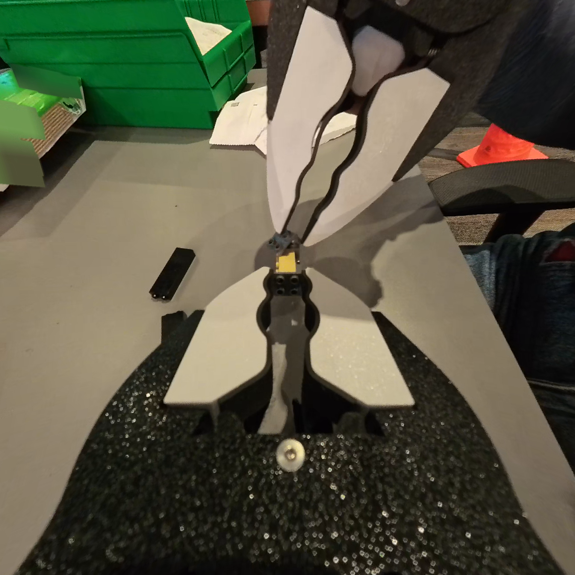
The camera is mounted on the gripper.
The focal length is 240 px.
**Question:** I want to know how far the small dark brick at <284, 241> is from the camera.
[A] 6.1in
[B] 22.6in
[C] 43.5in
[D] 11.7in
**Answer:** A

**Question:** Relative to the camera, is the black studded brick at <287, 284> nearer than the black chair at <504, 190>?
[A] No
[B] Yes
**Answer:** B

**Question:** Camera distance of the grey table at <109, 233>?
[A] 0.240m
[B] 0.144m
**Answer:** A

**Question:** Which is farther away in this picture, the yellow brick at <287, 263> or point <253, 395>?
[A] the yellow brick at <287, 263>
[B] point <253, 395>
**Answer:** A

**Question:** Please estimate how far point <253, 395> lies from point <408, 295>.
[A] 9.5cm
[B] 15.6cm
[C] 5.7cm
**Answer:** B

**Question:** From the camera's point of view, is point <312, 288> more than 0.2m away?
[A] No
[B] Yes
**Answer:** A

